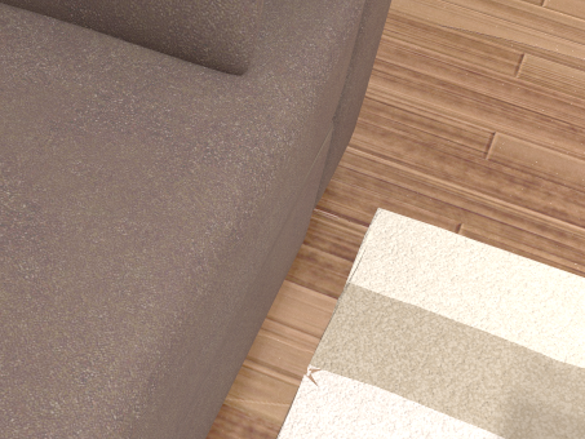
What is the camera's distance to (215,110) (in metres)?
1.18

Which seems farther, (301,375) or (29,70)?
(301,375)

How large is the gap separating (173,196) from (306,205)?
0.56 meters

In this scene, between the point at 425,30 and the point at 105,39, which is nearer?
the point at 105,39

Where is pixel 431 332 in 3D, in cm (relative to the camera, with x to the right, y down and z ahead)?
(21, 17, 175)

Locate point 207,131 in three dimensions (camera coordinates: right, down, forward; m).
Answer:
(-0.09, -0.09, 1.15)

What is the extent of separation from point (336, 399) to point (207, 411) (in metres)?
0.29

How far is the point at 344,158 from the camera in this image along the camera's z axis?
2.00m

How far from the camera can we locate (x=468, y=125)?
6.93 ft

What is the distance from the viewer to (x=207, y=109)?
1.18m

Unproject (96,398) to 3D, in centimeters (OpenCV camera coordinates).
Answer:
(-16, 15, 92)

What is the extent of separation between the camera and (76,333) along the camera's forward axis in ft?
3.11

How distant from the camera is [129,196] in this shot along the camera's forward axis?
1.06 meters

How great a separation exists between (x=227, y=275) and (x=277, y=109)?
0.65 ft

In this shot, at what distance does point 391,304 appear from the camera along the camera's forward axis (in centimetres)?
178

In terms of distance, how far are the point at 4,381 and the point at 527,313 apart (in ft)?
3.55

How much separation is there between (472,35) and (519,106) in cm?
21

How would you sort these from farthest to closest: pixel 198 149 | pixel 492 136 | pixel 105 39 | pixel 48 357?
pixel 492 136, pixel 105 39, pixel 198 149, pixel 48 357

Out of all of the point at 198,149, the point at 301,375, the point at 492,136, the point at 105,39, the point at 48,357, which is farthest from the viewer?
the point at 492,136

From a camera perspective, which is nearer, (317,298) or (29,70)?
(29,70)

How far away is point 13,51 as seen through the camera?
3.80 feet

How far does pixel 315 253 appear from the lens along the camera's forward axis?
1.83 m

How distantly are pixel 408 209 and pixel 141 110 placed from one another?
0.86 meters
